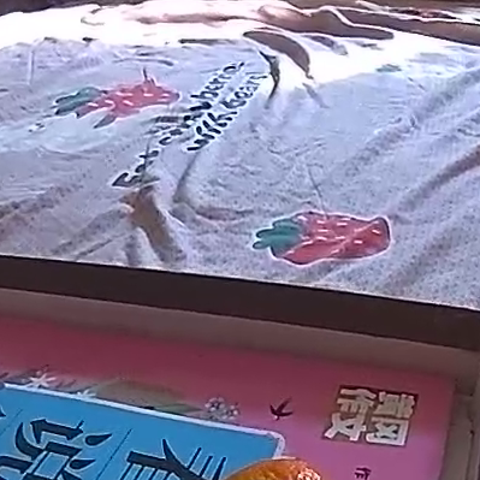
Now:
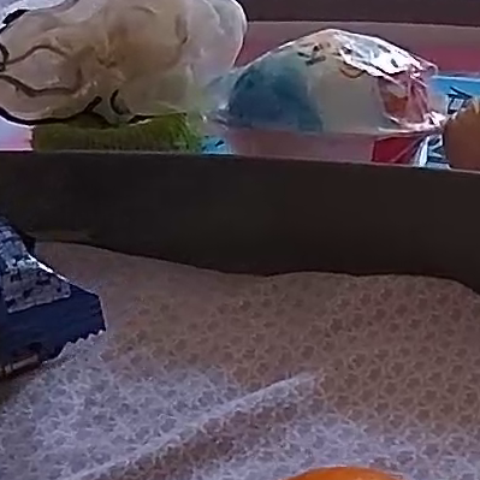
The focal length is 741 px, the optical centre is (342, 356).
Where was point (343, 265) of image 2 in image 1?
out of view
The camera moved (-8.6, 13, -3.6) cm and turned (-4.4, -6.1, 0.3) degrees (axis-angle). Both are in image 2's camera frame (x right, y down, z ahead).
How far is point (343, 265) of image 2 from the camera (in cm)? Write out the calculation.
Same point in image 1: out of view, so can't triangulate
Depth by eye ≈ 19.7 cm
